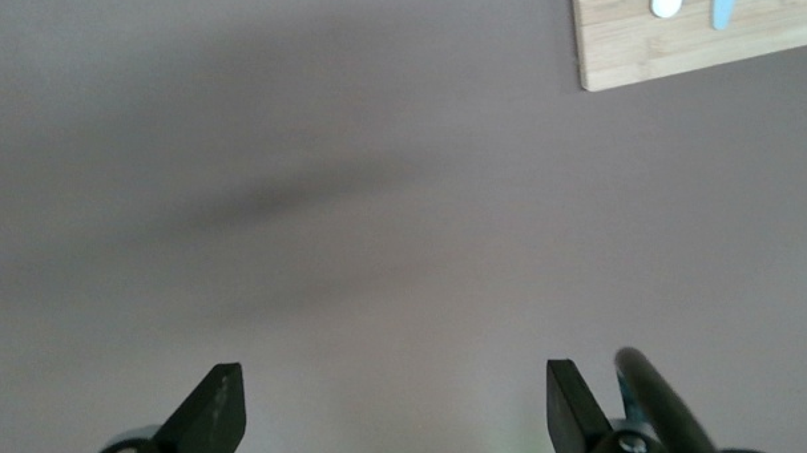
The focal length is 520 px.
Query: fingertips to the wooden cutting board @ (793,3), full move in tool frame pls
Roughly is fine. Don't use digits.
Result: Right thirty centimetres / up seventeen centimetres / forward twenty-six centimetres
